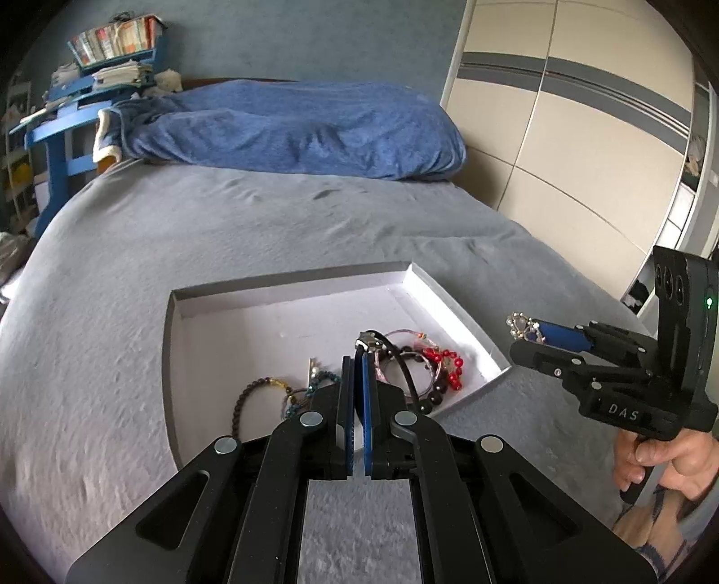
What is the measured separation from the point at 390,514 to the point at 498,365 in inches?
7.08

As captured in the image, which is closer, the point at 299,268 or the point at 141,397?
the point at 141,397

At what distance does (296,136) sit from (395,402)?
3.053 ft

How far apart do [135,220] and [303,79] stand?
1.459 m

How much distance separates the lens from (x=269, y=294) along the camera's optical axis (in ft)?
0.931

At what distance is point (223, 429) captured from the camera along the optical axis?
174 mm

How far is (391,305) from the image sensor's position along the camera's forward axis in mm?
332

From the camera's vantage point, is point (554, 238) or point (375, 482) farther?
point (554, 238)

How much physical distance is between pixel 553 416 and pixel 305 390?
0.889 feet

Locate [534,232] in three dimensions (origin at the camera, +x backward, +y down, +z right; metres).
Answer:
(-1.247, -0.347, 0.939)

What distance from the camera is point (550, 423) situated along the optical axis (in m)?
0.227

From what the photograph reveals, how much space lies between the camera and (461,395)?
0.799 ft

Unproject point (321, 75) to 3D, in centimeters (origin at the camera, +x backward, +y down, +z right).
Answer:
(-127.8, -135.3, -22.8)

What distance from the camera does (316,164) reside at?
0.841 m

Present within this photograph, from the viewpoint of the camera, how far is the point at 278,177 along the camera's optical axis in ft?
2.413

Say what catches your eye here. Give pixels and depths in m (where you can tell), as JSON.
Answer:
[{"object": "shallow white tray", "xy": [262, 329], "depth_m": 0.261}, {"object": "dark bead bracelet", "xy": [244, 396]}, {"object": "black hair tie", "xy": [407, 373]}, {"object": "round gold ornament", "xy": [522, 323], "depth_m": 0.184}, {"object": "cream wardrobe", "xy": [561, 135], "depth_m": 0.939}, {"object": "blue blanket", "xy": [292, 125], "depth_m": 0.783}]

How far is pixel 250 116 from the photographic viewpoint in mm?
747

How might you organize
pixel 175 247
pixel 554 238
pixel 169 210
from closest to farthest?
1. pixel 175 247
2. pixel 169 210
3. pixel 554 238
